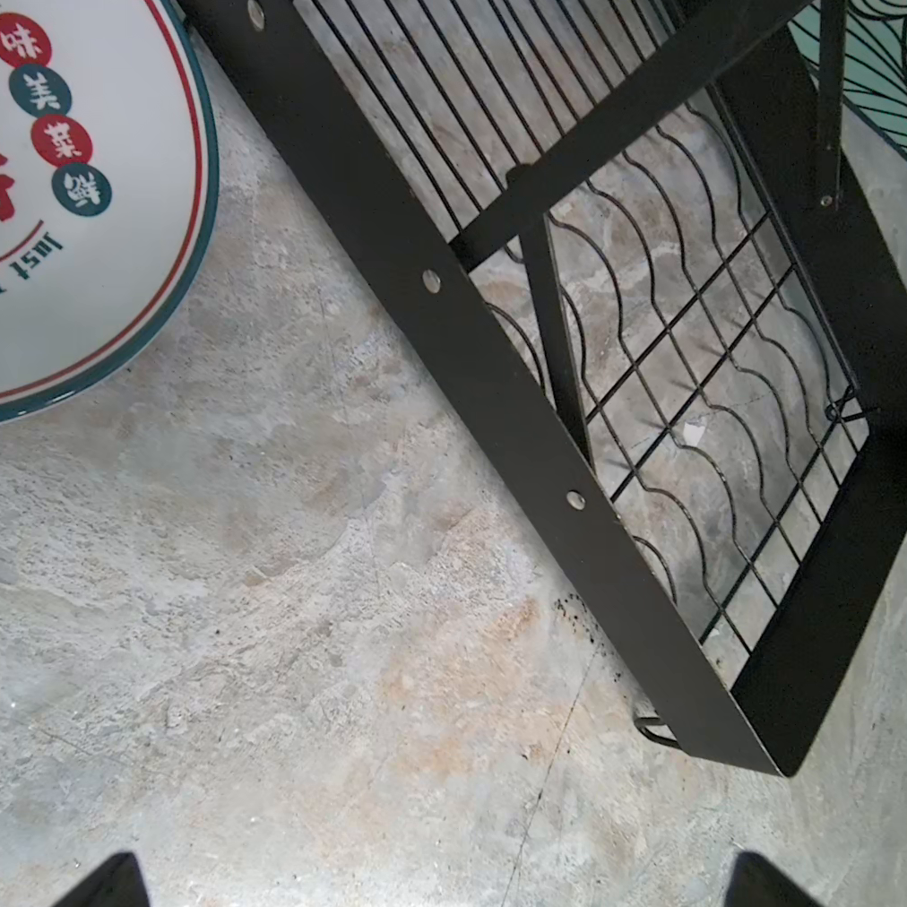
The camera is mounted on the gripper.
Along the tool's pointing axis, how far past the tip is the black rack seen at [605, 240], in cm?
30.5 cm

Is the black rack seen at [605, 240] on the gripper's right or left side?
Right

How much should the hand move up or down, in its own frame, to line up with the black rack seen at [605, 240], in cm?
7.3 cm up

